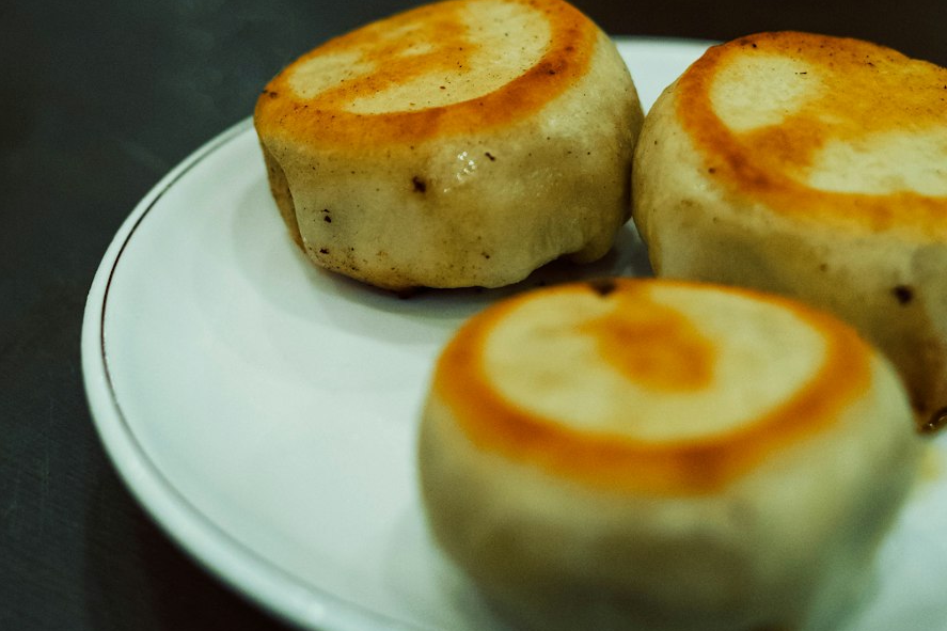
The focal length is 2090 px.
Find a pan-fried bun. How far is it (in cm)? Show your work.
Location: (664, 463)
Endpoints: (419, 450), (909, 478)
Apparent size = √((909 − 419)² + (478 − 450)²) = 491 px
Real size ≈ 7.4 cm
Depth = focal length × real size / apparent size = 2090 × 7.4 / 491 = 31.5 cm
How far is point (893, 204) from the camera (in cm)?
34.9
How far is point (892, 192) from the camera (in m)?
0.35
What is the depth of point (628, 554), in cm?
31.0
